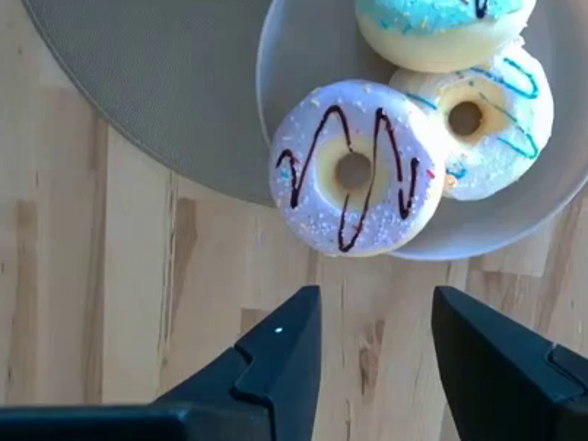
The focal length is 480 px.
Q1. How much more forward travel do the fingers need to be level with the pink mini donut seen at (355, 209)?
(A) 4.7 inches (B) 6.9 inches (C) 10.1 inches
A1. (A) 4.7 inches

